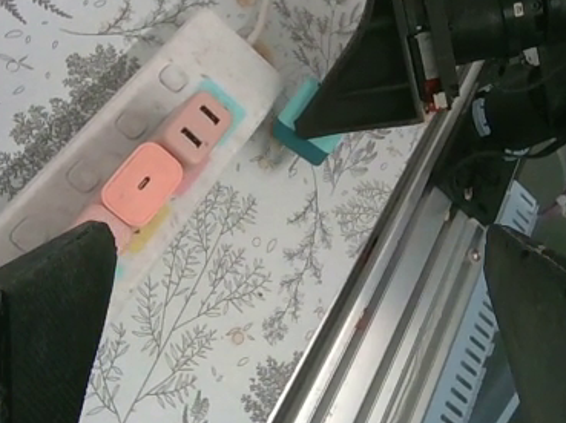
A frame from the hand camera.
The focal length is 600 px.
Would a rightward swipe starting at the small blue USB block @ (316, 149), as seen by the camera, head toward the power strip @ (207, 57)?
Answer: no
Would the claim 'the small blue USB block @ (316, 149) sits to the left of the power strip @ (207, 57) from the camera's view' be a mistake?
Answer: yes
